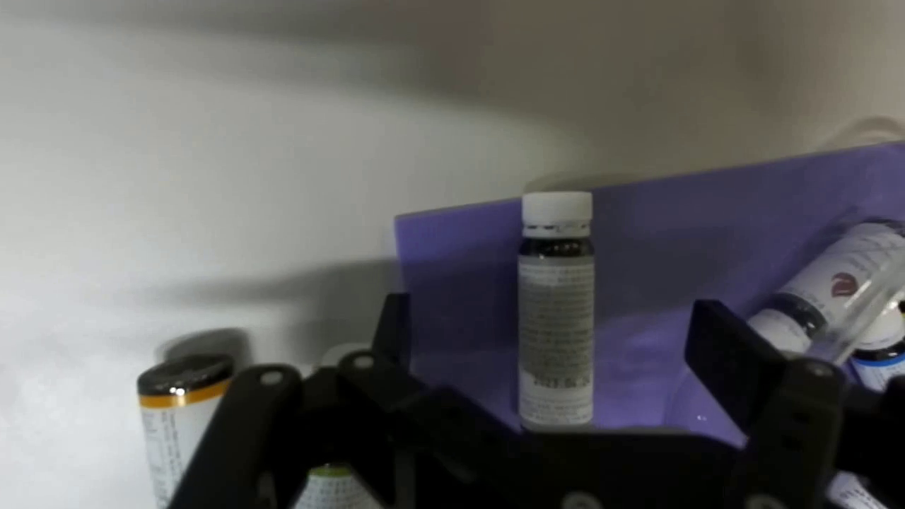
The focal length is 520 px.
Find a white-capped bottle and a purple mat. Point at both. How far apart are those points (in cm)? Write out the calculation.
White-capped bottle: pixel (556, 304), depth ≈ 16.3 cm
Purple mat: pixel (651, 204), depth ≈ 19.5 cm
Gap in the image plane ≈ 5.4 cm
Depth gap = 19.5 - 16.3 = 3.2 cm
Total distance = √(gap in the image plane² + depth gap²) = √(5.4² + 3.2²) = 6.3 cm
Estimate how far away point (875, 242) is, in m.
0.209
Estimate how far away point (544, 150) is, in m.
0.178
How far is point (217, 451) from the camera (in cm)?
8.7
